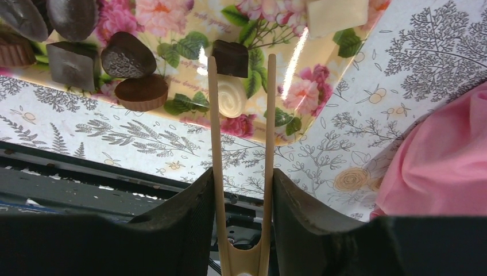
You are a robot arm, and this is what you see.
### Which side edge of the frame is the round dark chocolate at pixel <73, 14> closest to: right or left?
left

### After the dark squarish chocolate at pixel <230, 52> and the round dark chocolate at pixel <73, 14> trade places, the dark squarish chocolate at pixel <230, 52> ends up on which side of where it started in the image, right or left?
left

